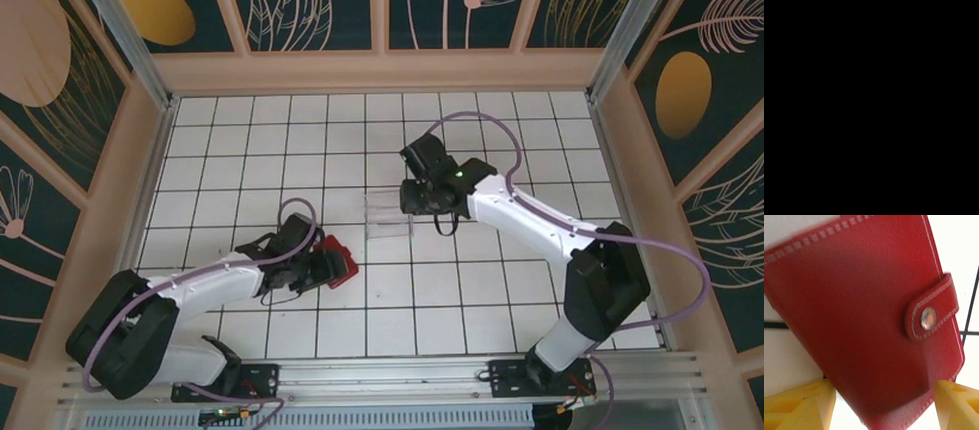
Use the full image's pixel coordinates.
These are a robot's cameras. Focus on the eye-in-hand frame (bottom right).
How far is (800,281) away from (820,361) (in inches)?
1.27

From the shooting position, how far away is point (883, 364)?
0.08 metres

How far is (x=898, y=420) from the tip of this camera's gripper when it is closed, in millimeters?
20

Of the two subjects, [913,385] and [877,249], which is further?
[913,385]

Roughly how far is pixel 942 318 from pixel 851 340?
0.155ft

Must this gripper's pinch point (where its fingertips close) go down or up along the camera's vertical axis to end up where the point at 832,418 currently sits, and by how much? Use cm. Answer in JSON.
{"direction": "down", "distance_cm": 2.0}

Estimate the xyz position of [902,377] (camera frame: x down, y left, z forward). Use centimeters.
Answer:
(2.7, -1.5, 8.6)

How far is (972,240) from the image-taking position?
114 millimetres

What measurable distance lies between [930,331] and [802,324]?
2.22 inches

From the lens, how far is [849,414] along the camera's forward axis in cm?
10.5

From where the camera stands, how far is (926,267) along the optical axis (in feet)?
0.26

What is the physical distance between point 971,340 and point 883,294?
10.0 cm

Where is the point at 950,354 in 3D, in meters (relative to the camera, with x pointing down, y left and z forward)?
(0.018, -0.045, 0.098)

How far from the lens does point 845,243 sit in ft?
0.20

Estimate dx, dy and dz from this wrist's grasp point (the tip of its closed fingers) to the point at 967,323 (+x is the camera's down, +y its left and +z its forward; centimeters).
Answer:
(-3.4, -6.5, 3.5)

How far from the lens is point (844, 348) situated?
0.07 m

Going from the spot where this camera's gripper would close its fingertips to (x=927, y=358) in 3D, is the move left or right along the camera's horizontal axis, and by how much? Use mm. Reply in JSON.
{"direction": "right", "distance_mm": 22}

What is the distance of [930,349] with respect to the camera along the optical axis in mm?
89

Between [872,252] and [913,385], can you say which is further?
[913,385]

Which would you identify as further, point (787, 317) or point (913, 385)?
point (913, 385)

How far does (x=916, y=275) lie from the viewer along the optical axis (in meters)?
0.08

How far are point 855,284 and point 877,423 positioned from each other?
0.228 feet

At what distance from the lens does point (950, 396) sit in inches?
2.79

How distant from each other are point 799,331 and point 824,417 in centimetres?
4.3

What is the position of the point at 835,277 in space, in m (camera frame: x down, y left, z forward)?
(-0.016, 0.013, 0.063)
